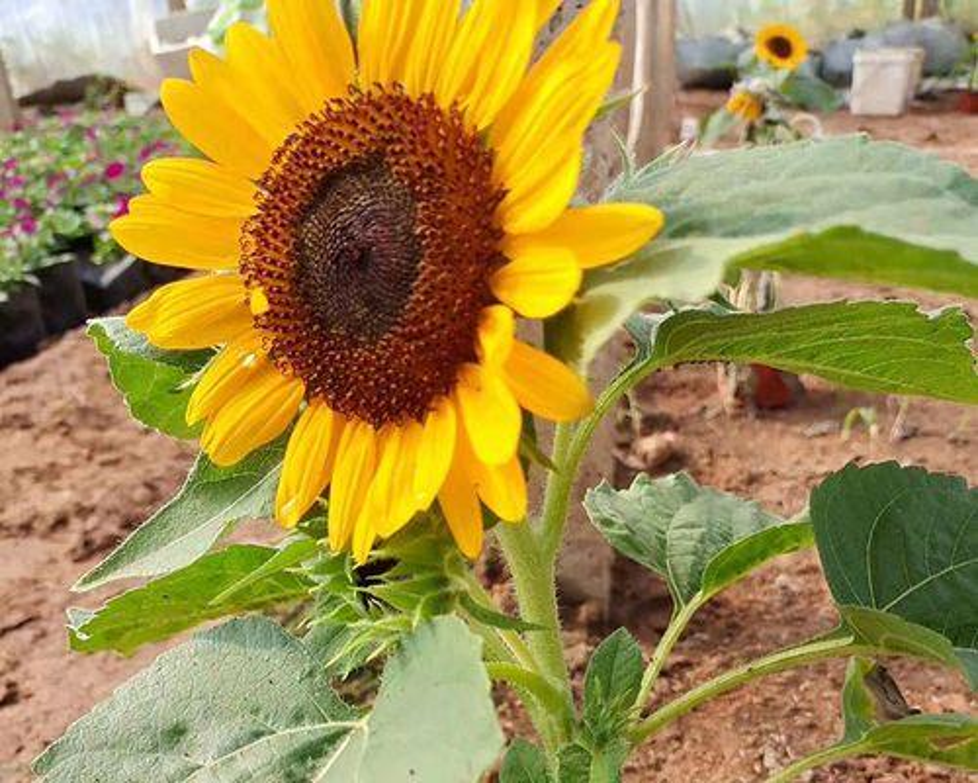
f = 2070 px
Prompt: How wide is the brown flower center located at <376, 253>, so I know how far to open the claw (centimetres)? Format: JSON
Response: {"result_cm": 8.7}

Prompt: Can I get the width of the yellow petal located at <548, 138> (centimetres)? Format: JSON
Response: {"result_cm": 1.9}

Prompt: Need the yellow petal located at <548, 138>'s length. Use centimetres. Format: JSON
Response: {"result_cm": 5.2}

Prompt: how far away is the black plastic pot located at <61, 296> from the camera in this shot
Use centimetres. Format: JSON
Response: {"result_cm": 209.9}

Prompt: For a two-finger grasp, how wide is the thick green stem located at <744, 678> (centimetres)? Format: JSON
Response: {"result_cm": 0.5}

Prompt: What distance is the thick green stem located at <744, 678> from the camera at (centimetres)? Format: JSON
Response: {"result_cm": 66.2}

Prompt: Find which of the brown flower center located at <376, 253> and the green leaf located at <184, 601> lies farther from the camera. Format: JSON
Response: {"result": "green leaf"}

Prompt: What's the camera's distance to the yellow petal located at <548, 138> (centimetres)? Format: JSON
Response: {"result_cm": 51.6}

